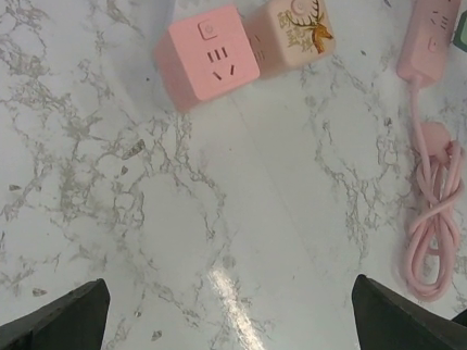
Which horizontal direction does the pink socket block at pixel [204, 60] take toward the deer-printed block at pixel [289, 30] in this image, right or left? right
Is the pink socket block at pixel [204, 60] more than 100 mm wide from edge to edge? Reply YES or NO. NO
